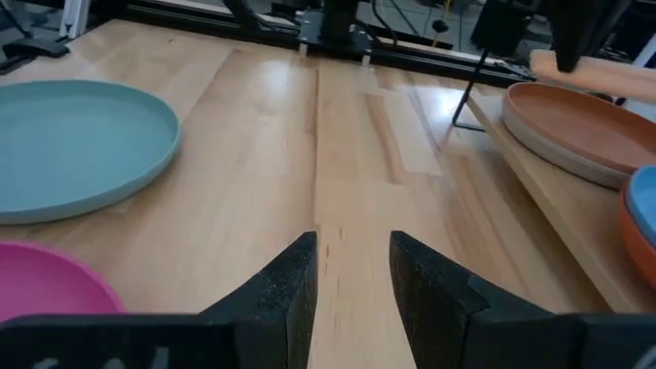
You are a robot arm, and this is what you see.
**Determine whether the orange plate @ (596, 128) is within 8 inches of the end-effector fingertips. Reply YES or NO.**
NO

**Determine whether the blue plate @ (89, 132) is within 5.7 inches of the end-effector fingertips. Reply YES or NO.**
NO

